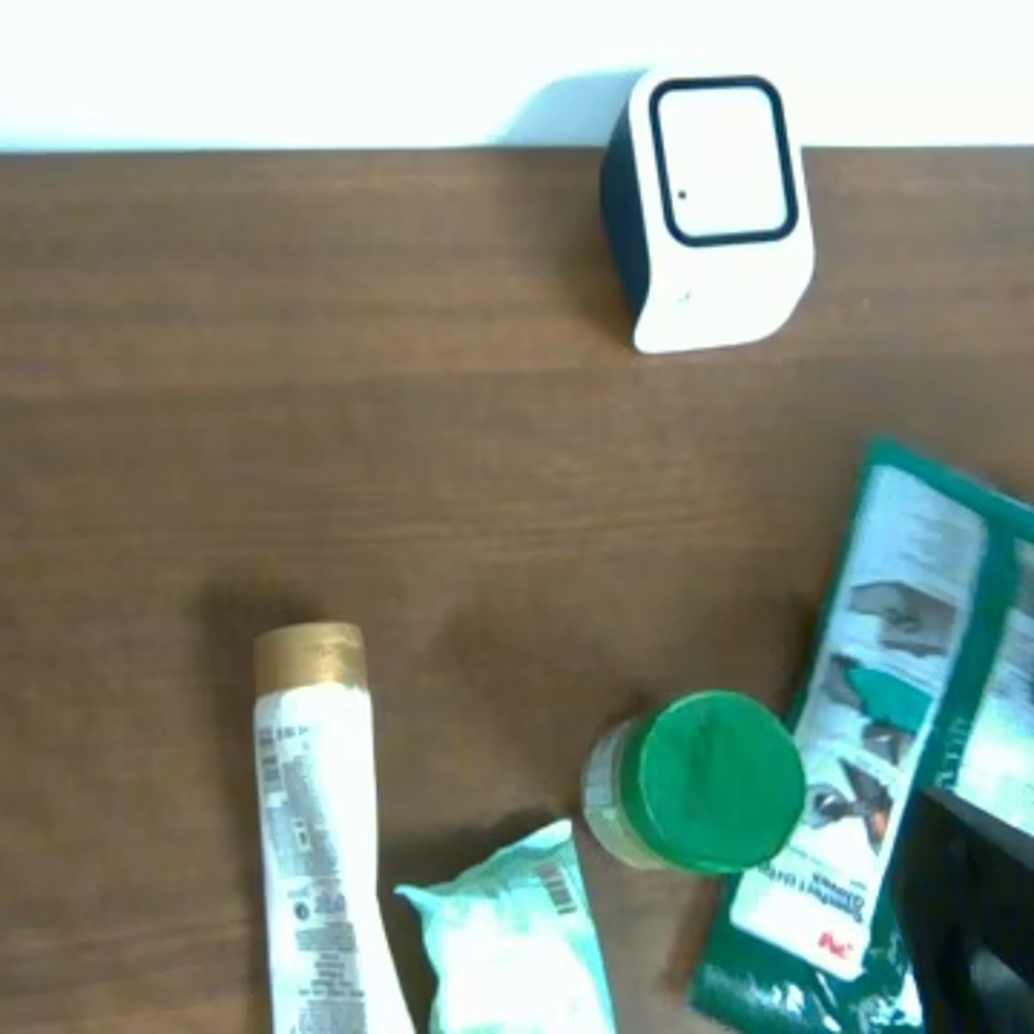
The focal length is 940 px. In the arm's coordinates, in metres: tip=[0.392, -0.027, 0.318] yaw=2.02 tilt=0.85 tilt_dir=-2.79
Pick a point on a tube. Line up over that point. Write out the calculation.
Tube: pixel (337, 992)
Where the gripper would land: (350, 881)
Error right in the image ~ -0.003 m
Error up in the image ~ -0.039 m
Image right, in the arm's axes = (cos(yaw), sin(yaw)) = (cos(2.02), sin(2.02)) = (-0.434, 0.901)
Image up, in the arm's axes = (-sin(yaw), cos(yaw)) = (-0.901, -0.434)
Move = error right * image right + error up * image up = -0.003 * (-0.434, 0.901) + (-0.039) * (-0.901, -0.434) = (0.036, 0.014) m
Goal = tip + move = (0.392, -0.027) + (0.036, 0.014) = (0.428, -0.013) m
Length of the move = sqrt(0.036**2 + 0.014**2) = 0.039 m
Lined up before the move (within 0.02 m)? 0.039 >= 0.02, so no
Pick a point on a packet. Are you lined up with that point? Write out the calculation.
Packet: pixel (509, 932)
Where the gripper would land: (350, 881)
Error right in the image ~ 0.064 m
Error up in the image ~ -0.017 m
Image right, in the arm's axes = (cos(yaw), sin(yaw)) = (cos(2.02), sin(2.02)) = (-0.434, 0.901)
Image up, in the arm's axes = (-sin(yaw), cos(yaw)) = (-0.901, -0.434)
Move = error right * image right + error up * image up = 0.064 * (-0.434, 0.901) + (-0.017) * (-0.901, -0.434) = (-0.012, 0.065) m
Goal = tip + move = (0.392, -0.027) + (-0.012, 0.065) = (0.380, 0.038) m
Length of the move = sqrt((-0.012)**2 + 0.065**2) = 0.066 m
Lined up (within 0.02 m)? 0.066 >= 0.02, so no
